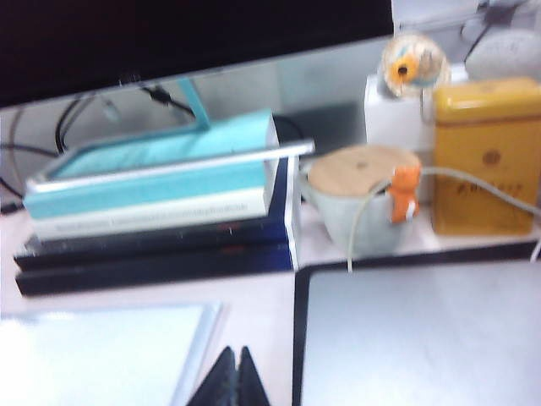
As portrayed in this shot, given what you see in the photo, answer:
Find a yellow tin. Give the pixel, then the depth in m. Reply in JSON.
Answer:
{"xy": [486, 156], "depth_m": 0.328}

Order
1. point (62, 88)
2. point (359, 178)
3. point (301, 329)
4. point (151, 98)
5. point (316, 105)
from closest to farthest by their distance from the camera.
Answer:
point (301, 329), point (359, 178), point (62, 88), point (151, 98), point (316, 105)

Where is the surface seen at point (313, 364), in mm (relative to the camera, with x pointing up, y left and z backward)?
(-103, -24, -244)

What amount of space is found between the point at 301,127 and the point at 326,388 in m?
0.424

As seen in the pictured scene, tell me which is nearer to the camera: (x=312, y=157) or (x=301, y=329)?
(x=301, y=329)

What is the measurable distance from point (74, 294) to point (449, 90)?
41.2 centimetres

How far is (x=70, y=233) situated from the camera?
40.4cm

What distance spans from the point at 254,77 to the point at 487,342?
448 mm

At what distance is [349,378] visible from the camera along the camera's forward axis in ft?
0.758

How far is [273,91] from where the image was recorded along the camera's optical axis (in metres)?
0.565

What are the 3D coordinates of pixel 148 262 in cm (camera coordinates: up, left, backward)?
(-6.0, 12.5, -37.9)

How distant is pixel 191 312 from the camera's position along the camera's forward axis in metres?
0.343

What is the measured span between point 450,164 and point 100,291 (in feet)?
1.175

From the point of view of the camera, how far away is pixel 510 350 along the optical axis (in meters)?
0.228

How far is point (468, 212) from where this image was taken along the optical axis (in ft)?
1.172

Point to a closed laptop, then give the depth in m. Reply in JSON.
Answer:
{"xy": [423, 334], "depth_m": 0.249}

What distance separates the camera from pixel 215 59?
0.388 metres

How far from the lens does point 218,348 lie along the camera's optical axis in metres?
0.302

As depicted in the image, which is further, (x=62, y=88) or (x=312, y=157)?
(x=312, y=157)

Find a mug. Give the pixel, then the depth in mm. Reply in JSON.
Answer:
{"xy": [359, 199], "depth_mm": 323}
